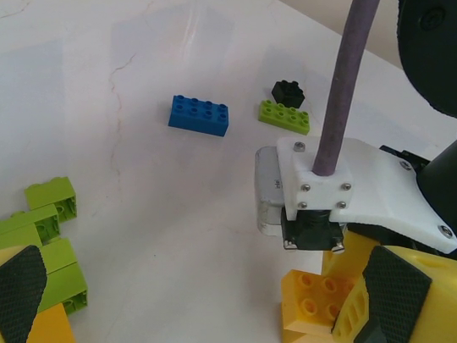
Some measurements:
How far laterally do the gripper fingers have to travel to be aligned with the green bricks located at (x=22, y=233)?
The side offset from the fingertips to the green bricks located at (x=22, y=233) works out to 119 mm to the left.
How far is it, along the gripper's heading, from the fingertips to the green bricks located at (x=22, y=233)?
To be level with the green bricks located at (x=22, y=233), the gripper must still advance 98 mm.
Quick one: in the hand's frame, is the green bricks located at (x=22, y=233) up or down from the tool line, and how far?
For the arm to point straight at the green bricks located at (x=22, y=233), its up/down shift in the end effector's frame is 77 mm down.
